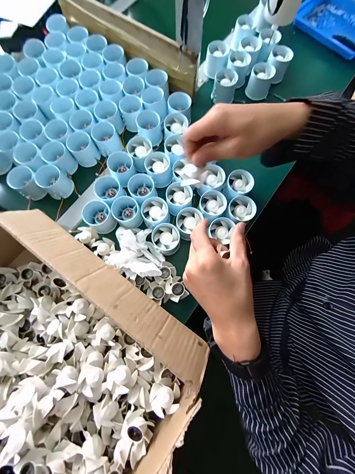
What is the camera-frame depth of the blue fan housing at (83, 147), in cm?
44.9
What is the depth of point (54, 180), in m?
0.408
